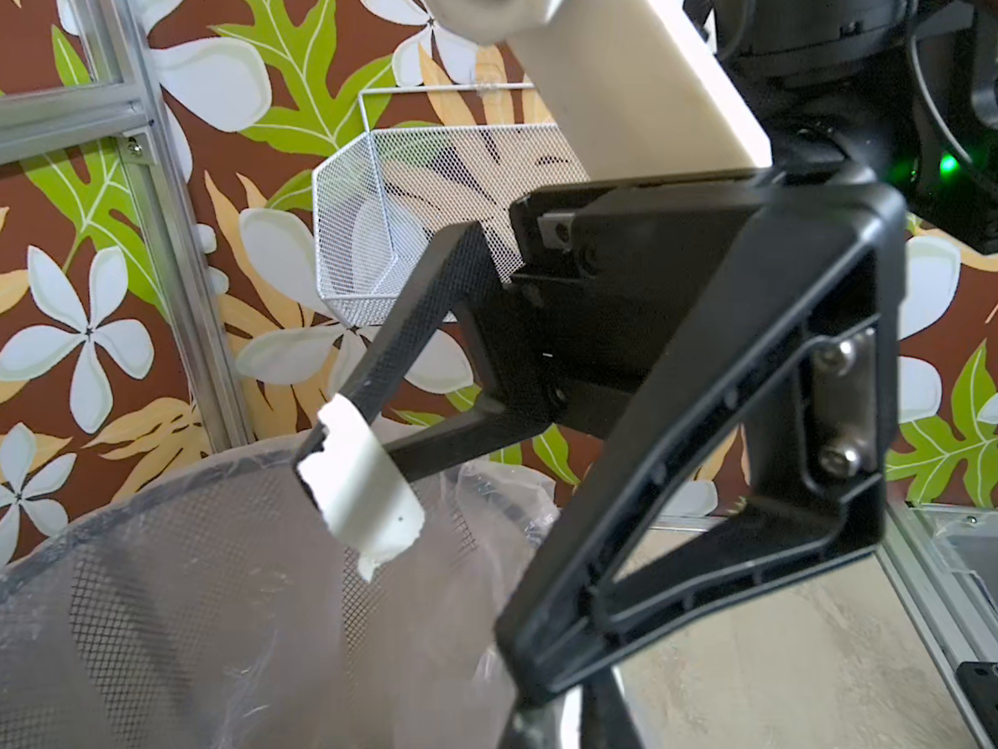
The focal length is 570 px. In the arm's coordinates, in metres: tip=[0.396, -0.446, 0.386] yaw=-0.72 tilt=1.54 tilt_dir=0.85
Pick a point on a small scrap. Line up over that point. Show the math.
Small scrap: pixel (360, 494)
Where the gripper would land: (567, 695)
Error right in the picture: about -0.048 m
Error up in the picture: about 0.044 m
Picture right, in the arm's axes = (cos(yaw), sin(yaw)) = (cos(-0.72), sin(-0.72)) = (0.752, -0.659)
Picture up, in the arm's axes = (-sin(yaw), cos(yaw)) = (0.659, 0.752)
Move = error right * picture right + error up * picture up = -0.048 * (0.752, -0.659) + 0.044 * (0.659, 0.752) = (-0.007, 0.065) m
New position = tip + move = (0.396, -0.446) + (-0.007, 0.065) = (0.389, -0.381) m
Length of the move = sqrt((-0.007)^2 + 0.065^2) = 0.065 m
Lined up already (within 0.02 m)? 0.065 >= 0.02, so no
